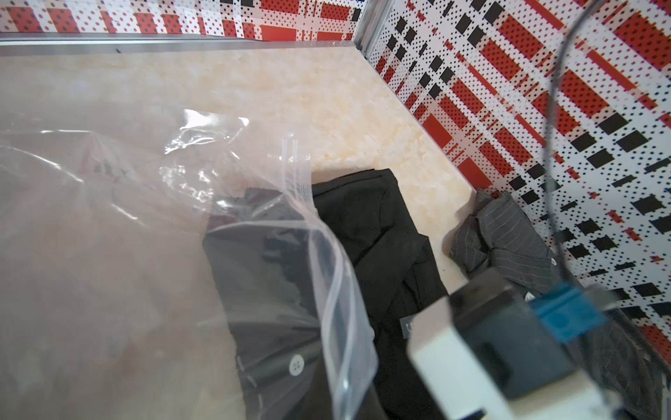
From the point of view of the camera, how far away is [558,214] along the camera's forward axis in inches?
15.65

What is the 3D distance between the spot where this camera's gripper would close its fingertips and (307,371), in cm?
9.7

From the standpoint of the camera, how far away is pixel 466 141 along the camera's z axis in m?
0.47

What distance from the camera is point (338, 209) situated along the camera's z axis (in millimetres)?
258

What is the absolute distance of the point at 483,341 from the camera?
84 mm

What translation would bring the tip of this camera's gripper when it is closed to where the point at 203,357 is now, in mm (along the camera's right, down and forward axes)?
(-101, 54, 80)

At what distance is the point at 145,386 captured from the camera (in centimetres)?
15.7

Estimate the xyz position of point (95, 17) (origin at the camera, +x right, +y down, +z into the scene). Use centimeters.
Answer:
(-29.5, -21.6, 28.6)

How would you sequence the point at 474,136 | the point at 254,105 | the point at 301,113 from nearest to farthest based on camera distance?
the point at 254,105, the point at 301,113, the point at 474,136

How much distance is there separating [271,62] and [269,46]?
0.06 metres

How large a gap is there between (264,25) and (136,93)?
0.806ft

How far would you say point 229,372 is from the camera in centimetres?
17.7

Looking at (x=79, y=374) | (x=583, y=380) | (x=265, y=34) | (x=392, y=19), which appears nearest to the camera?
(x=583, y=380)

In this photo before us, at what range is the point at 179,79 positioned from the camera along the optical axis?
0.28 meters

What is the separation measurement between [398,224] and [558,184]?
12.21 inches

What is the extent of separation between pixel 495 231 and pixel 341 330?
33.7 cm

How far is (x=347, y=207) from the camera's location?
263 mm

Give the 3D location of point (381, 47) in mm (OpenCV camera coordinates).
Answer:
(96, -334, 526)

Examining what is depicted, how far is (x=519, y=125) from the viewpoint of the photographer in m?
0.40

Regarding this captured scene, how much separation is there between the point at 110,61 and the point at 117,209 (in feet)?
0.58

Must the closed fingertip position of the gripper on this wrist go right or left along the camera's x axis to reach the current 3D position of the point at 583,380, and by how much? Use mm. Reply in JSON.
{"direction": "right", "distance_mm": 79}

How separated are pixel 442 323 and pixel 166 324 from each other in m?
0.19

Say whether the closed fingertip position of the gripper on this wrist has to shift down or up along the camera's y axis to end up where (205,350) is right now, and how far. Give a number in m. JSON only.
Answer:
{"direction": "down", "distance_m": 0.050}

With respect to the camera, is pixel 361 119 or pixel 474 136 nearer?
pixel 361 119

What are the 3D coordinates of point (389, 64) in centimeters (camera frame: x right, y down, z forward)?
(11.4, -29.7, 52.5)

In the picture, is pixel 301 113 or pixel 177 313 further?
pixel 301 113

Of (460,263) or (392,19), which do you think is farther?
(392,19)
